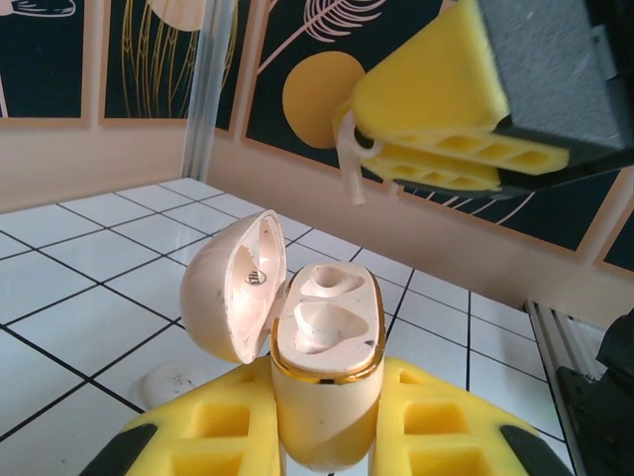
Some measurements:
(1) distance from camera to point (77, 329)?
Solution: 0.35 m
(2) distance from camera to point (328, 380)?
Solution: 0.07 m
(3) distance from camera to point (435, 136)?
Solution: 0.10 m
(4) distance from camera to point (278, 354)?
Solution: 0.07 m
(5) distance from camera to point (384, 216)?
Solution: 0.76 m
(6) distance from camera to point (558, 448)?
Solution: 0.38 m
